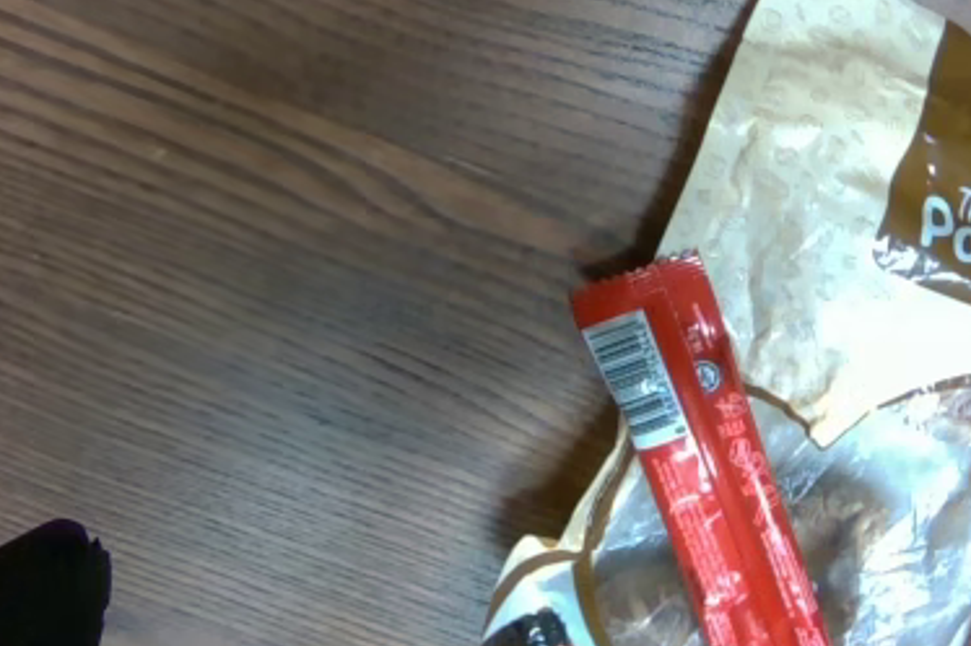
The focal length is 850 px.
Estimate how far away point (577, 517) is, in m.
0.221
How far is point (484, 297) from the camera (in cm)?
22.0
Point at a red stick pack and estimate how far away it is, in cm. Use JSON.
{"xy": [650, 320], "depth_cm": 20.2}
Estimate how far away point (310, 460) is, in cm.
23.4
